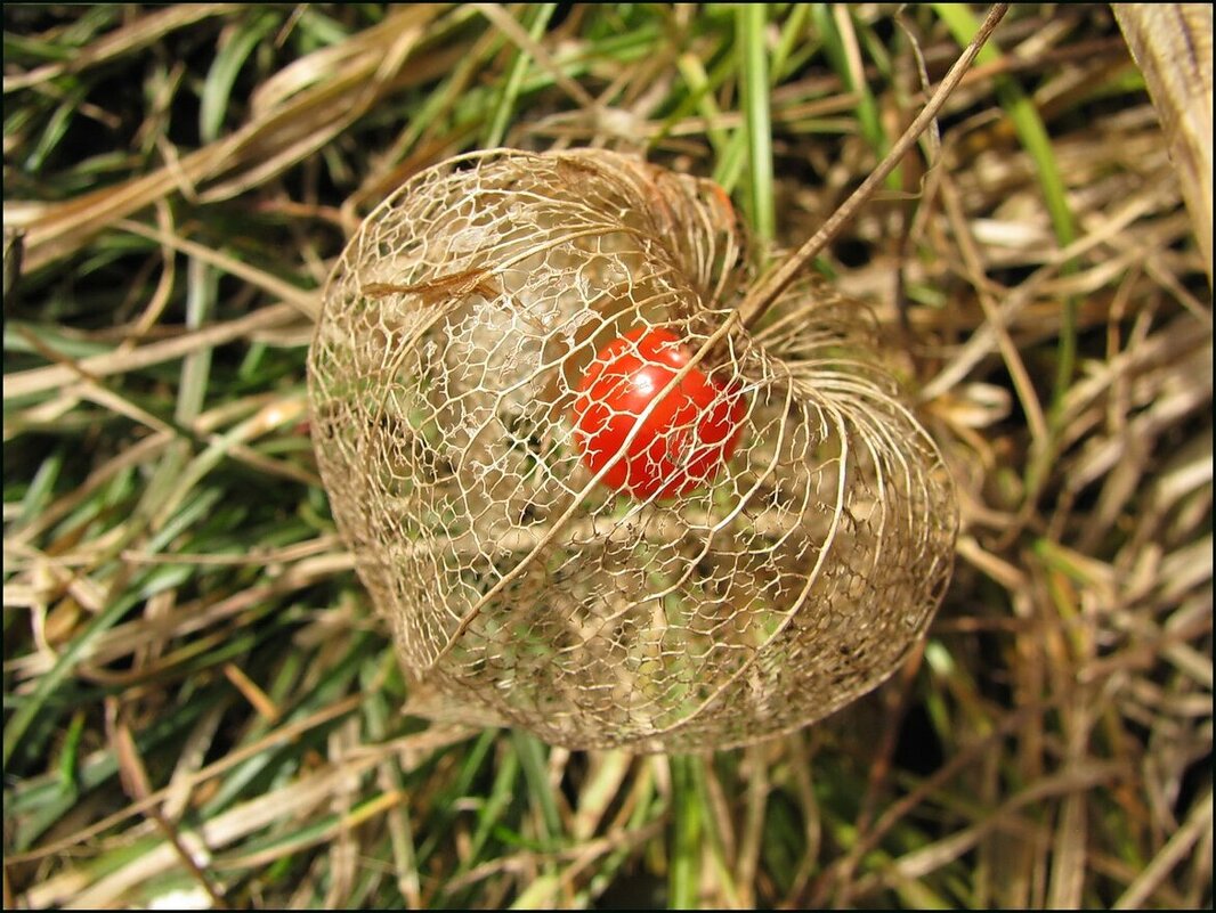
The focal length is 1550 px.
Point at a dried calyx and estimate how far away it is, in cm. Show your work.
Pixel: (615, 462)
Endpoints: (348, 249), (883, 676)
Apparent span = √((883 - 348)² + (676 - 249)²) = 685 px
Physical span ≈ 5.3 cm
Distance from the camera = focal length · physical span / apparent span = 1550 · 5.3 / 685 = 12.0 cm
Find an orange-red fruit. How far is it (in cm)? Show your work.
Pixel: (666, 428)
Endpoints: (593, 361), (716, 473)
Apparent span = √((716 - 593)² + (473 - 361)²) = 166 px
Physical span ≈ 1.2 cm
Distance from the camera = focal length · physical span / apparent span = 1550 · 1.2 / 166 = 11.2 cm
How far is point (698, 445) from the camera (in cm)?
11.4
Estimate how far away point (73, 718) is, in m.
0.160
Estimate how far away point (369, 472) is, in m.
0.121
